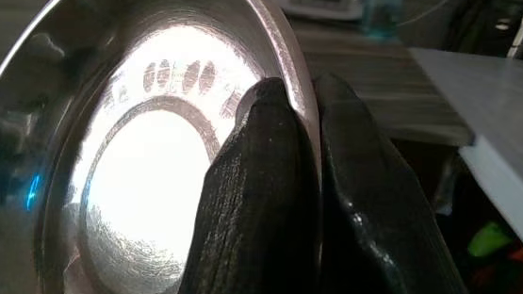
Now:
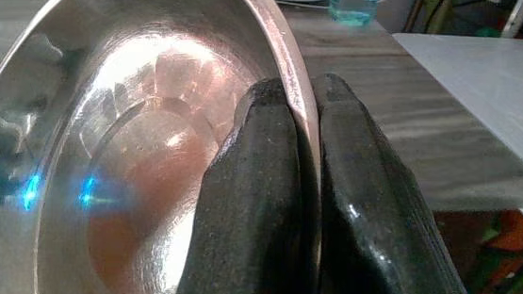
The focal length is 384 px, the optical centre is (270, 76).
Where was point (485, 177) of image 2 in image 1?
[430, 126]
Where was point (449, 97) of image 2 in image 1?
[431, 87]
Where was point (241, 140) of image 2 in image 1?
on the gripper
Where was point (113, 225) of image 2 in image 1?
hidden
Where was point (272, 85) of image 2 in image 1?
on the gripper
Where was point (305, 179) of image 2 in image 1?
on the gripper
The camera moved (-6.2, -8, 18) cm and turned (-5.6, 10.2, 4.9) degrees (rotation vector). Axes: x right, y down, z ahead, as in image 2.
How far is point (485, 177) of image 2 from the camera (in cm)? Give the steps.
Match in image 1: (430, 126)
Lens distortion: small
With the camera's turn undone = (430, 126) rotated by (5.6, -10.2, -4.9) degrees = (356, 76)
Shift in x = 356 - 485 = -129 px
Pixels from centre = 356 - 270 = 86 px
Depth = (focal length · move right - pixels from centre · move ahead) / shift = (384 · (-6.2) - 86 · 18) / (-129) = (-2380.8 - 1548) / (-129) = -3928.8 / (-129) = 30.5 cm
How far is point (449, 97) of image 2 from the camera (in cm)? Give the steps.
Match in image 1: (431, 87)
Lens distortion: small
With the camera's turn undone = (431, 87) rotated by (5.6, -10.2, -4.9) degrees = (355, 40)
Shift in x = 355 - 449 = -94 px
Pixels from centre = 355 - 270 = 85 px
Depth = (focal length · move right - pixels from centre · move ahead) / shift = (384 · (-6.2) - 85 · 18) / (-94) = (-2380.8 - 1530) / (-94) = -3910.8 / (-94) = 41.6 cm
